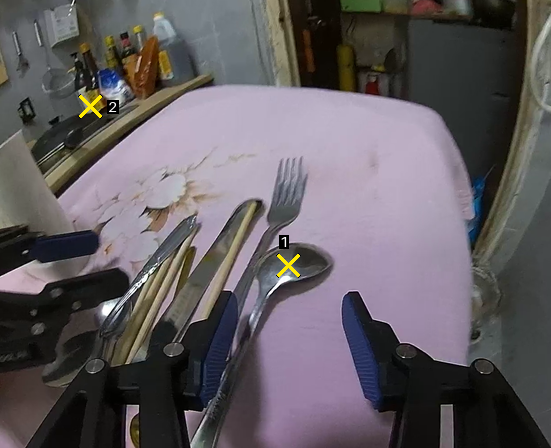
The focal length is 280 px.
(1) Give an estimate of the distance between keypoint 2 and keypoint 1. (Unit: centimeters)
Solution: 97.1 cm
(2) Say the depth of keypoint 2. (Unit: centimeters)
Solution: 72.9 cm
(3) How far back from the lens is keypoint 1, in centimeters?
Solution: 15.3 cm
